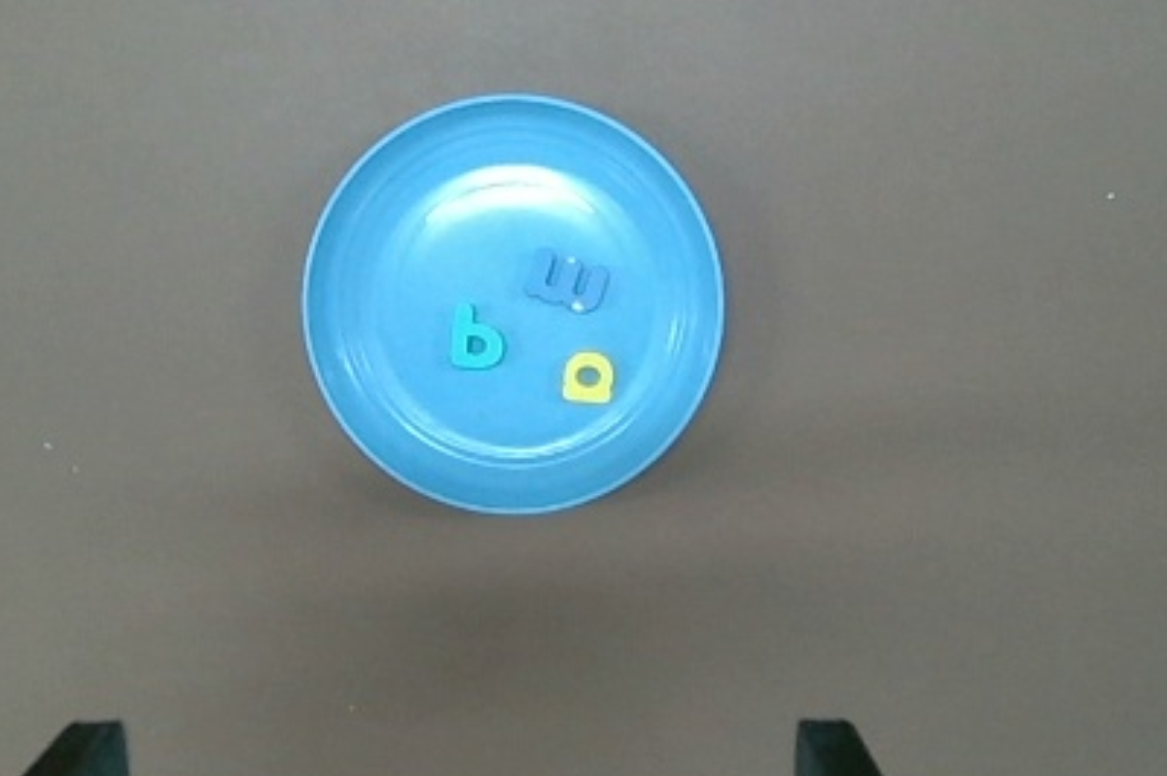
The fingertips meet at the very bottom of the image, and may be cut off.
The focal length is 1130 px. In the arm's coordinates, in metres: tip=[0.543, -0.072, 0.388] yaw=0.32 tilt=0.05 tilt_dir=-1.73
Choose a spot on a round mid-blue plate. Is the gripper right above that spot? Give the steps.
Round mid-blue plate: pixel (512, 290)
Spot straight below the gripper: (533, 343)
Offset right in the image ≈ -0.010 m
Offset up in the image ≈ 0.026 m
Image right, in the arm's axes = (cos(yaw), sin(yaw)) = (cos(0.32), sin(0.32)) = (0.949, 0.315)
Image up, in the arm's axes = (-sin(yaw), cos(yaw)) = (-0.315, 0.949)
Move = offset right × image right + offset up × image up = -0.010 × (0.949, 0.315) + 0.026 × (-0.315, 0.949) = (-0.018, 0.022) m
Goal = tip + move = (0.543, -0.072) + (-0.018, 0.022) = (0.525, -0.050) m
Distance to move = √((-0.018)² + 0.022²) = 0.028 m
Lined up (within 0.02 m)? 0.028 ≥ 0.02, so no
